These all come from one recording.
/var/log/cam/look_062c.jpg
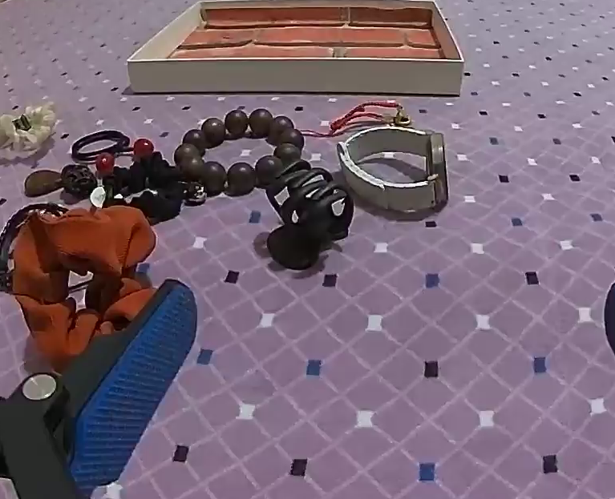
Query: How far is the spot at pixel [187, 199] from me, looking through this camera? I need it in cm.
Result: It's 31.5 centimetres away.
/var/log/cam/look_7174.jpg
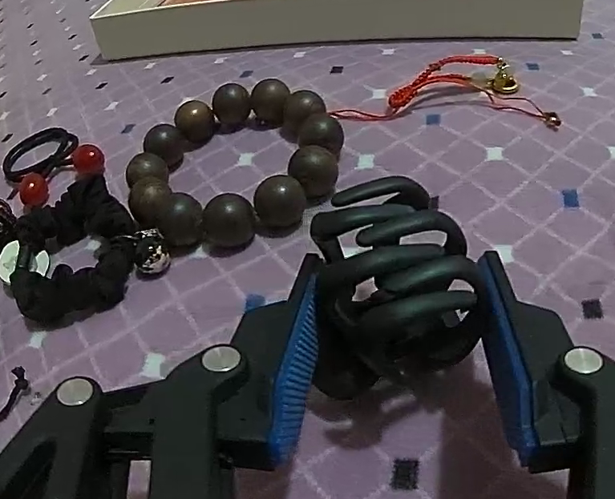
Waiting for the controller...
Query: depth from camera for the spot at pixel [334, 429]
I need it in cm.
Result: Looks like 13.0 centimetres.
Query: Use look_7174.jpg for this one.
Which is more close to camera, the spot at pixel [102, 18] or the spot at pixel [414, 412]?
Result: That would be the spot at pixel [414, 412].
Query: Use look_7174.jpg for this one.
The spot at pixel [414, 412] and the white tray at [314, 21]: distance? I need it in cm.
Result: It's about 22.9 centimetres.
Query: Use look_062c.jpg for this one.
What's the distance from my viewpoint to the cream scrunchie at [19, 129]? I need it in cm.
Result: Estimated at 35.8 centimetres.
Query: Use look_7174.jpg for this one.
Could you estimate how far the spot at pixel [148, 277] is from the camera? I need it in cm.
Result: Roughly 17.5 centimetres.
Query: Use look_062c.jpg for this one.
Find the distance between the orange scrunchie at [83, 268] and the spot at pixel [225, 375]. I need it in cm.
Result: The distance is about 8.1 centimetres.
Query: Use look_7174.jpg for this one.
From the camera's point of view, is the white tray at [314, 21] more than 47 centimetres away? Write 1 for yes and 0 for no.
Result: 0
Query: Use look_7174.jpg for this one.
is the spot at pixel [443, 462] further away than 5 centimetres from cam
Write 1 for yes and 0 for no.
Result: 1
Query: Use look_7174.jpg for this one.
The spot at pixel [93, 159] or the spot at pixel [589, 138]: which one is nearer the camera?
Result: Going with the spot at pixel [589, 138].
